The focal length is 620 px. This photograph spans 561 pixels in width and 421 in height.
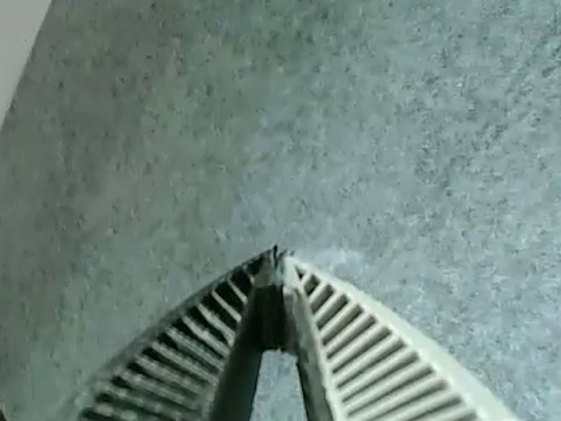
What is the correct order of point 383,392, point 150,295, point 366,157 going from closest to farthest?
point 383,392, point 366,157, point 150,295

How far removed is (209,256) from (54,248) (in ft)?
0.518

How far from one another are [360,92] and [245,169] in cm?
8.5

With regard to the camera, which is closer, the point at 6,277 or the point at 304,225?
the point at 304,225

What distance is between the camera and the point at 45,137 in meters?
0.466

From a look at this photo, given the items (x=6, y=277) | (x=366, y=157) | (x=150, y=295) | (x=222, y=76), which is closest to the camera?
(x=366, y=157)

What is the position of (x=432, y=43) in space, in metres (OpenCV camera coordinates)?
(0.068, -0.074, 0.272)

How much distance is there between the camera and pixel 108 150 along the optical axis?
42.2 centimetres

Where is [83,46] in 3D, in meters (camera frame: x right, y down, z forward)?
(-0.133, -0.111, 0.427)

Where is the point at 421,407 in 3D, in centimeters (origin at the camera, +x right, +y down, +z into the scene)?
(1.9, 2.7, 8.7)

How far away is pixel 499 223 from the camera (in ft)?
0.871

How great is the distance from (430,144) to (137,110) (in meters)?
0.201

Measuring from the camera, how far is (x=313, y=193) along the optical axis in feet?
1.060

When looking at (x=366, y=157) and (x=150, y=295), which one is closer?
(x=366, y=157)

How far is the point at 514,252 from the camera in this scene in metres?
0.263

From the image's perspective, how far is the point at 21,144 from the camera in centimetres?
48.6

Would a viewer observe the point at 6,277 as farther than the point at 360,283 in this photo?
Yes

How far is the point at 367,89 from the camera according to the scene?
29.5 cm

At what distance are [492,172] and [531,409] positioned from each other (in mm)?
101

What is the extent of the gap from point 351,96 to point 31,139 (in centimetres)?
28.2

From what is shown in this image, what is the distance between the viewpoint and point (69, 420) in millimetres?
86

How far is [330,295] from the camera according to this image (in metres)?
0.115

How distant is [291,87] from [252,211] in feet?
0.239
